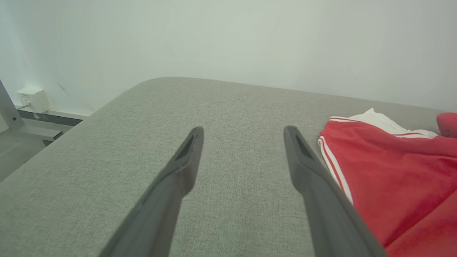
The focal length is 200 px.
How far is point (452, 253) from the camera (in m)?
0.159
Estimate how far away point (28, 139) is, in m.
0.702
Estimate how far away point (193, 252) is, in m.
0.174
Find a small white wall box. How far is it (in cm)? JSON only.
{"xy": [34, 99], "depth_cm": 75.0}
